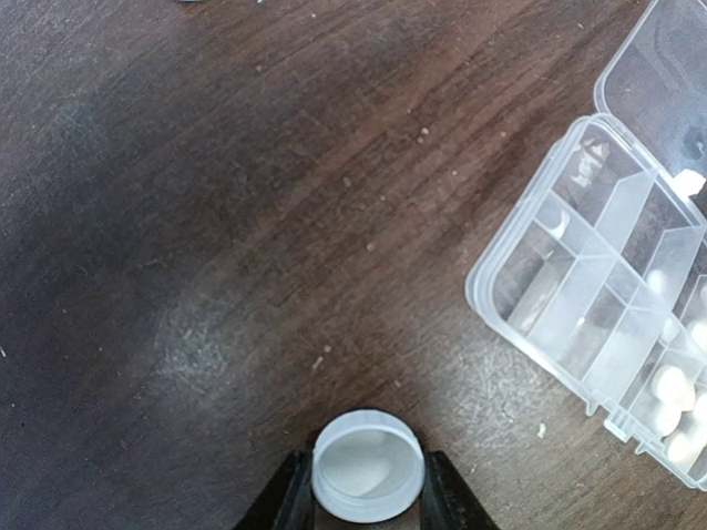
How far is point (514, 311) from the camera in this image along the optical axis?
94mm

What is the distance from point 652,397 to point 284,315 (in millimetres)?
118

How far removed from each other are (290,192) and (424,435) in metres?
0.08

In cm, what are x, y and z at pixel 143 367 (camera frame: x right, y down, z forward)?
(-6.4, 3.0, 9.8)

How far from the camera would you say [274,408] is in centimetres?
9.6

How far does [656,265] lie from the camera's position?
90mm

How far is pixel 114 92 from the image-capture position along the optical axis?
0.10m

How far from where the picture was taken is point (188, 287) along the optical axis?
0.10 meters

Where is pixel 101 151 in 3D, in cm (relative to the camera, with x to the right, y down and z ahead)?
(-8.2, -3.8, 9.9)

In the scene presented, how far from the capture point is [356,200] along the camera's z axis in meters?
0.10

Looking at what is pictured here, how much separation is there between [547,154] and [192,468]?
144 millimetres

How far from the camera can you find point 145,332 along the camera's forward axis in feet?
0.32

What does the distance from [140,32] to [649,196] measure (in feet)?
0.59

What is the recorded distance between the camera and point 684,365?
0.09 metres

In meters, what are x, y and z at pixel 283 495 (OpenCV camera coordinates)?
(-0.015, 0.049, 0.069)

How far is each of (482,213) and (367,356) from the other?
4.9 centimetres

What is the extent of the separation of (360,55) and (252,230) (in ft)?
0.20

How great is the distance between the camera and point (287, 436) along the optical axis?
3.79 inches
